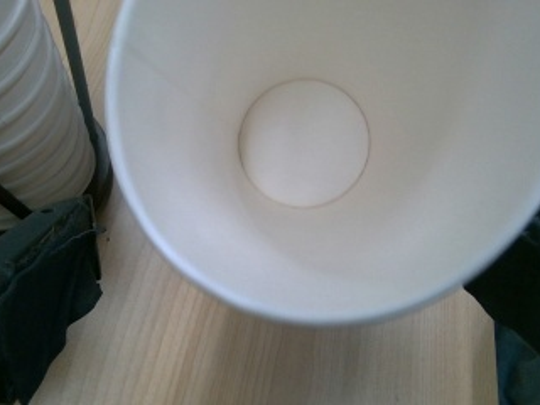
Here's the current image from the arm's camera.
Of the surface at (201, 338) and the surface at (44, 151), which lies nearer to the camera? surface at (44, 151)
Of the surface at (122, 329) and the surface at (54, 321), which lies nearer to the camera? surface at (54, 321)
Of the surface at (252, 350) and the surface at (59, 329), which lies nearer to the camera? surface at (59, 329)
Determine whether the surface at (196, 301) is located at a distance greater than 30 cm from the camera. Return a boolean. False
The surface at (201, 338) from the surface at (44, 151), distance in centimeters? 12.7
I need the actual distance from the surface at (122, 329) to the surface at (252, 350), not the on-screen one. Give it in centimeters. 7.4
